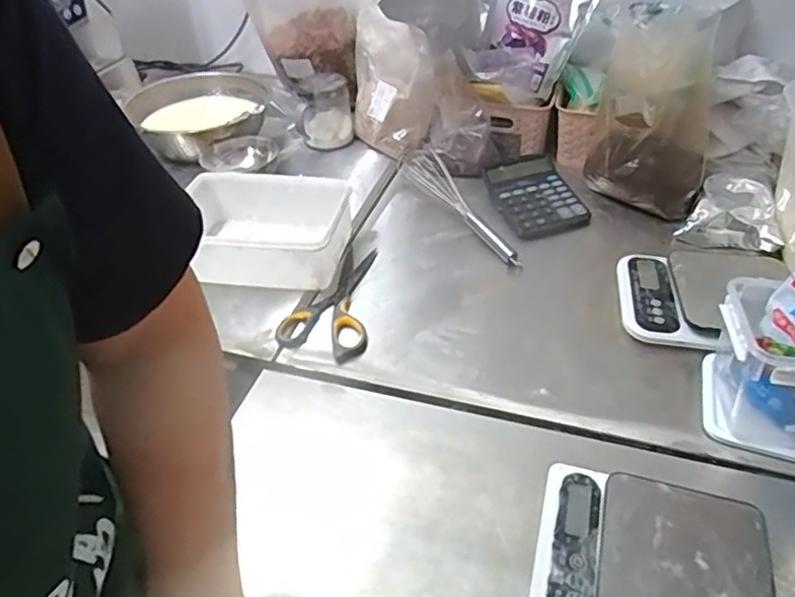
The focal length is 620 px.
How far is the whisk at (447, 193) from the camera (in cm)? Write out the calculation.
Opposite edges: (408, 153), (520, 265)
Physical span across the view ~ 23.2 cm
Span in the image = sqrt((520 - 408)**2 + (265 - 153)**2) = 158 px
Depth = focal length * physical span / span in the image = 620 * 23.2 / 158 = 91.0 cm
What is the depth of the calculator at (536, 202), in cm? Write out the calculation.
Opposite edges: (483, 174), (590, 221)
Physical span across the view ~ 17.6 cm
Span in the image = sqrt((590 - 483)**2 + (221 - 174)**2) = 117 px
Depth = focal length * physical span / span in the image = 620 * 17.6 / 117 = 93.3 cm
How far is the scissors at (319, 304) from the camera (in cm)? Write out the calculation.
Opposite edges: (347, 246), (347, 361)
Physical span across the view ~ 14.0 cm
Span in the image = 361 - 246 = 115 px
Depth = focal length * physical span / span in the image = 620 * 14.0 / 115 = 75.5 cm
